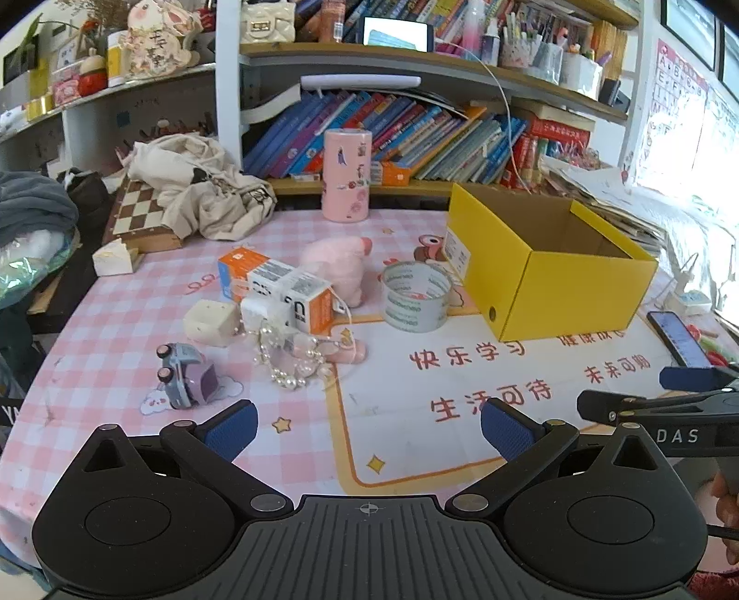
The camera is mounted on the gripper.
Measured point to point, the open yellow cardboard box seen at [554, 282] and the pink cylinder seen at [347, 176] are 15.0 inches apart.
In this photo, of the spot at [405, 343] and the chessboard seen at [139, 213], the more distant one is the chessboard seen at [139, 213].
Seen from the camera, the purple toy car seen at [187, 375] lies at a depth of 10.4 inches.
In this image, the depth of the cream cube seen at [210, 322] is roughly 12.9 inches.
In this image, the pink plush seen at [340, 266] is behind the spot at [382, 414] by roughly 2.7 inches.
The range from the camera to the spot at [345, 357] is 13.1 inches.
